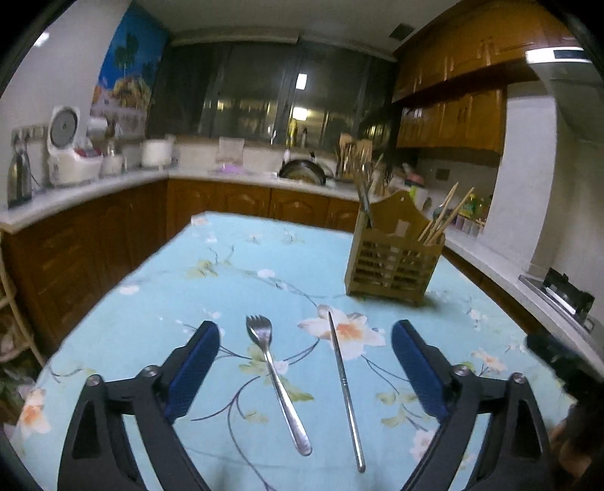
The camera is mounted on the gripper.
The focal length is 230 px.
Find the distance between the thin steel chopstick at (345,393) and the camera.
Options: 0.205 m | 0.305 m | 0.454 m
0.205 m
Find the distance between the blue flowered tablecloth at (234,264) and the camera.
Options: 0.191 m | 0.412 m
0.412 m
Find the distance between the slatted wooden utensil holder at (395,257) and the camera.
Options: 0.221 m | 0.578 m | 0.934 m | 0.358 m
0.358 m
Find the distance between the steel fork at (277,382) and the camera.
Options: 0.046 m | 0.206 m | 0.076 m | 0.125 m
0.206 m
